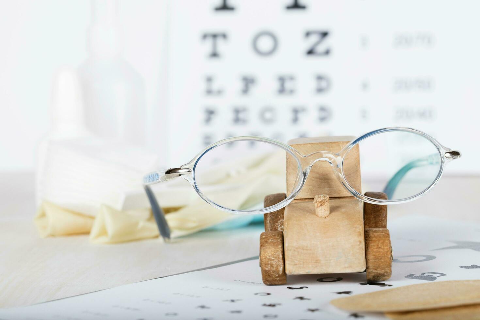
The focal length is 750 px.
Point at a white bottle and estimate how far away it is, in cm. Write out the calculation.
Pixel: (61, 121)
Endpoints: (37, 205), (75, 69)
Apparent size = sqrt((75 - 37)^2 + (205 - 69)^2) = 141 px
Physical size: about 7.3 cm
Depth = focal length * physical size / apparent size = 750 * 7.3 / 141 = 38.8 cm
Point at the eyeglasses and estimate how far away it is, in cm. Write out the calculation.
Pixel: (268, 175)
Endpoints: (143, 182), (460, 156)
Apparent size = sqrt((460 - 143)^2 + (182 - 156)^2) = 318 px
Physical size: about 14.1 cm
Depth = focal length * physical size / apparent size = 750 * 14.1 / 318 = 33.3 cm
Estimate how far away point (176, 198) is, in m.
0.339
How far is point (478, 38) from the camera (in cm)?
52.0
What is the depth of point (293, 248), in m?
0.239
